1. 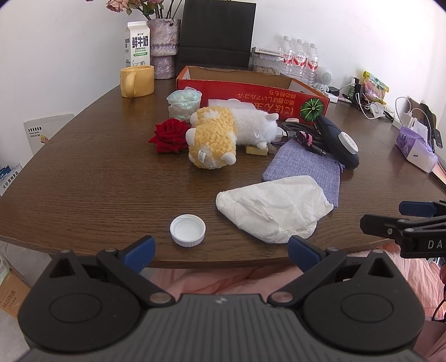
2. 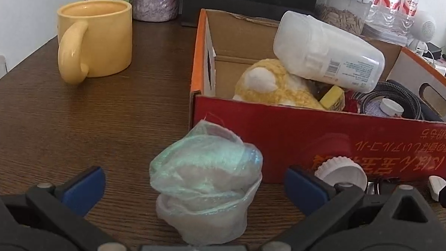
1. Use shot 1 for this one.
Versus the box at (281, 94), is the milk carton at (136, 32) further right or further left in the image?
left
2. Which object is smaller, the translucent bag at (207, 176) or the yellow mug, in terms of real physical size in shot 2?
the translucent bag
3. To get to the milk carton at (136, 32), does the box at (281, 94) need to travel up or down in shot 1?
up
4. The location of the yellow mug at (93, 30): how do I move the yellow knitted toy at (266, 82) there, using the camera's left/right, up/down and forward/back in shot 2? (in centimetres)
16.6 centimetres left, 6.3 centimetres up, 7.6 centimetres forward
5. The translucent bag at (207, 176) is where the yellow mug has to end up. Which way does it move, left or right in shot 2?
right
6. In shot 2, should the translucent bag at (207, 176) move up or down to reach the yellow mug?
up
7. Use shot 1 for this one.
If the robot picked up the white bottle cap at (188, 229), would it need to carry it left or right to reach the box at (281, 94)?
right
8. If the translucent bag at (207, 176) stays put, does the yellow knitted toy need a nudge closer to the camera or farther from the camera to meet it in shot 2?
closer
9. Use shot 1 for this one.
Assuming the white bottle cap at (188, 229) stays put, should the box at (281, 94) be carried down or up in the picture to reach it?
down
